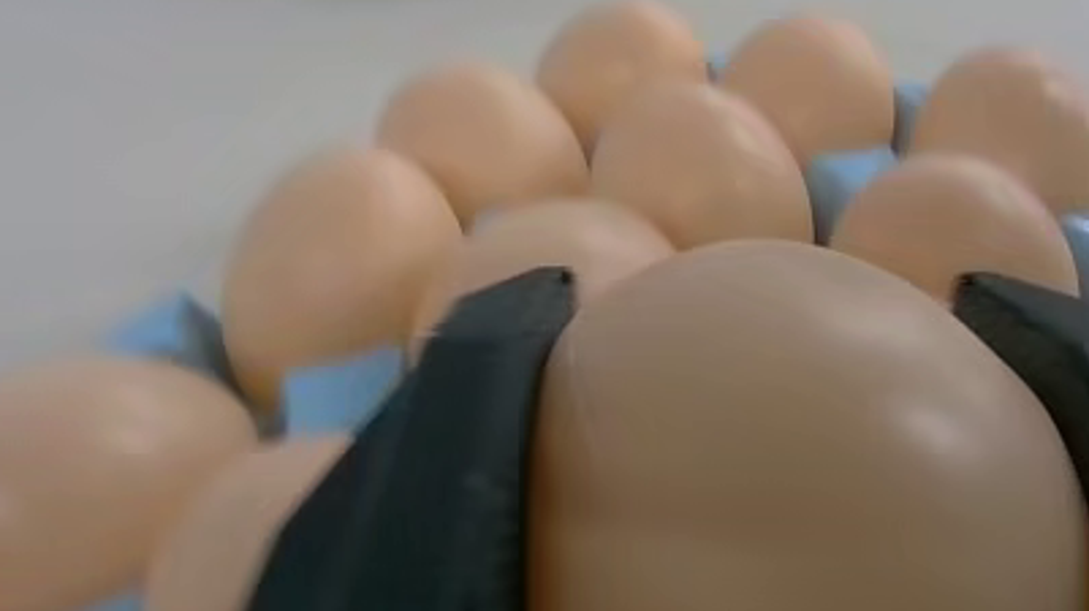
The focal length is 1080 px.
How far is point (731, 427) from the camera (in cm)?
7.0
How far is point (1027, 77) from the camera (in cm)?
23.2
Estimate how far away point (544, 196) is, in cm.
22.4
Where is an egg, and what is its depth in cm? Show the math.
Pixel: (688, 156)
Endpoints: (592, 171), (795, 157)
Size in pixels = √((795 - 592)² + (171 - 157)²) = 203 px
Actual size ≈ 4.2 cm
Distance from the camera = focal length · actual size / size in pixels = 1080 · 4.2 / 203 = 22.3 cm
